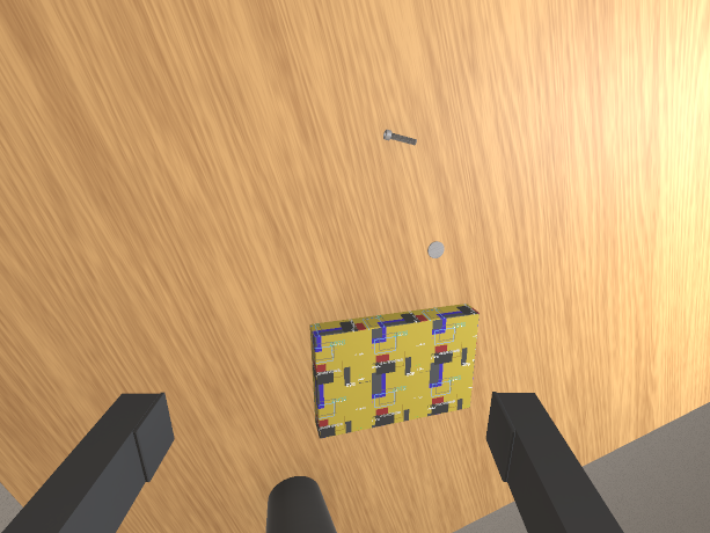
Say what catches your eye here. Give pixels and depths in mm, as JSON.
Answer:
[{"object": "coin", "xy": [436, 249], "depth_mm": 428}, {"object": "cup", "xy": [299, 517], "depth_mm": 416}, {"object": "bolt", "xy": [399, 137], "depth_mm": 375}, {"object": "box", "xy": [392, 367], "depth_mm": 428}]

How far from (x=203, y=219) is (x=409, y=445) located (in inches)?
14.54

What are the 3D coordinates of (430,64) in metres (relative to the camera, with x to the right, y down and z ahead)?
(0.069, -0.185, 0.369)

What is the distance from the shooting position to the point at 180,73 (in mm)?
321

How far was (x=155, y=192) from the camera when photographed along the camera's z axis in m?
0.343

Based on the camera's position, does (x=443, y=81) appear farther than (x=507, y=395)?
Yes

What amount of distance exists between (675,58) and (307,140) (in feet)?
1.361

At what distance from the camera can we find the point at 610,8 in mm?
398

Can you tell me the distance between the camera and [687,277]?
21.52 inches

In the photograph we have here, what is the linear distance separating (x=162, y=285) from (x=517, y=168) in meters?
0.373

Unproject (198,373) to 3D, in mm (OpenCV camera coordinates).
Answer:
(-156, 107, 403)

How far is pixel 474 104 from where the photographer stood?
392mm

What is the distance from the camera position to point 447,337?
0.435m

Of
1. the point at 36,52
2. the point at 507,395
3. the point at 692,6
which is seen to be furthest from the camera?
the point at 692,6

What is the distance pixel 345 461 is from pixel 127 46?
0.471 m

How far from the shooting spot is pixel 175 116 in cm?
32.9

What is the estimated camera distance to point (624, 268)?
0.511 metres

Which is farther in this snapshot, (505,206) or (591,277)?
(591,277)
